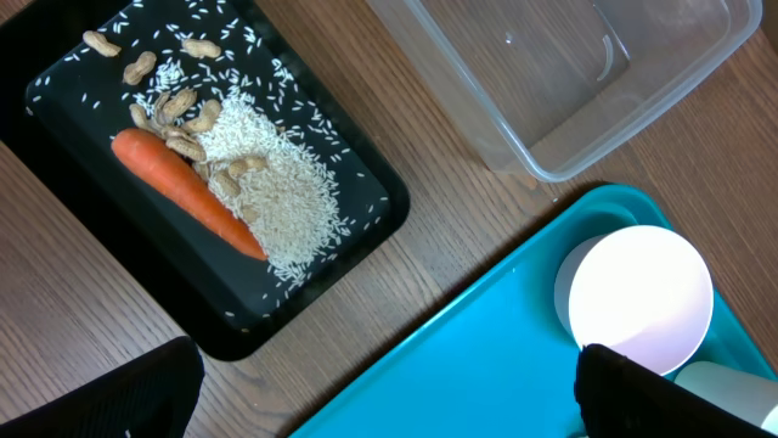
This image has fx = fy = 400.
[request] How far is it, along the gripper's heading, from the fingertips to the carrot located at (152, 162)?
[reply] 19.8 centimetres ahead.
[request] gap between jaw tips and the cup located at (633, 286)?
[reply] roughly 31.6 centimetres
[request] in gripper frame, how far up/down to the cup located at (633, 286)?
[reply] In the gripper frame, the vertical correction needed to align with the cup located at (633, 286) is 12.5 centimetres down.
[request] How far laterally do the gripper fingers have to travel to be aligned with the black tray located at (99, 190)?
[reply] 22.2 centimetres left to line up with the black tray located at (99, 190).
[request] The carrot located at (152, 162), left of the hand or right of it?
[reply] I'd say left.
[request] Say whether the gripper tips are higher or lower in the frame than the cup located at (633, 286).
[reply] In the frame, the gripper tips appear lower than the cup located at (633, 286).
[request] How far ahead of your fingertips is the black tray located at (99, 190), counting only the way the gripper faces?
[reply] Something like 20.6 centimetres.
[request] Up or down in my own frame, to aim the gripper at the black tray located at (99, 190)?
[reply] In the end effector's frame, the vertical direction toward the black tray located at (99, 190) is down.
